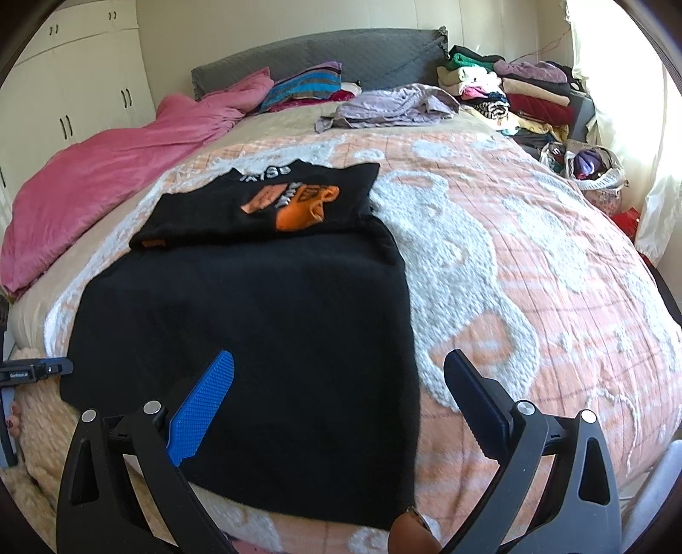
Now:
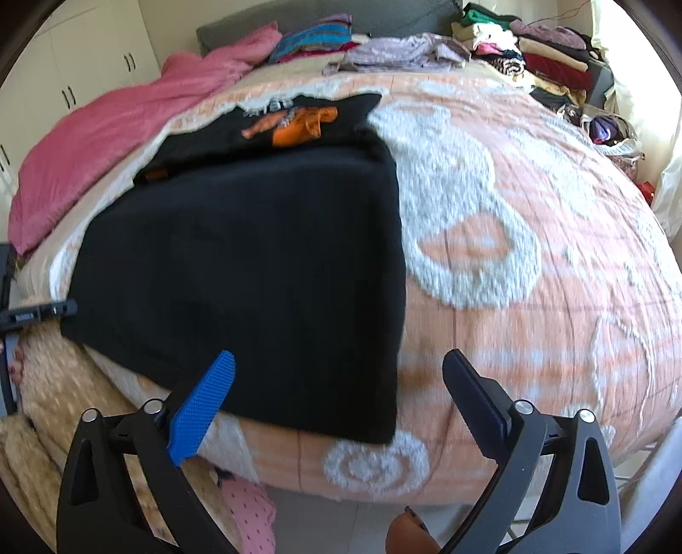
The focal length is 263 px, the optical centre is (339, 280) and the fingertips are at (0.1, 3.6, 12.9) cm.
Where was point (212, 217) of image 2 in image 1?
[221, 317]
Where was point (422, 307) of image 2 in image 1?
[434, 415]
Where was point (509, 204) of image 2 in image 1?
[510, 299]
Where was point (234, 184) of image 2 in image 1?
[240, 278]
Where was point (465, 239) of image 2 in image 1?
[471, 344]
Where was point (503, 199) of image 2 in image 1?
[505, 294]
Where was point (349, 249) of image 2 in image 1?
[366, 365]
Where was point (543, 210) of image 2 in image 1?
[542, 298]
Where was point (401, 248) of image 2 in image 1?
[414, 361]
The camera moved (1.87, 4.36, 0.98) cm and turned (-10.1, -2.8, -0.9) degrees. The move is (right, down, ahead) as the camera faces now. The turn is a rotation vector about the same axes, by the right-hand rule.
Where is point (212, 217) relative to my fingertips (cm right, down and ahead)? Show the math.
In image 1: (221, 317)
Lens distortion: too large to triangulate
Estimated depth ≈ 18.9 cm
Right of the camera ≈ -10.2 cm
Down from the camera ≈ -5.0 cm
From the fingertips = (right, down, depth) − fingertips = (-10.2, -5.0, 18.9) − (0.1, 3.6, 12.9) = (-10.3, -8.6, 6.0) cm
Between the fingers? no
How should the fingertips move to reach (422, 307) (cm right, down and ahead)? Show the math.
In image 1: (434, 415)
Lens distortion: too large to triangulate
Estimated depth ≈ 13.6 cm
Right of the camera ≈ 4.5 cm
Down from the camera ≈ 1.5 cm
From the fingertips = (right, down, depth) − fingertips = (4.5, 1.5, 13.6) − (0.1, 3.6, 12.9) = (4.4, -2.1, 0.7) cm
Between the fingers? no
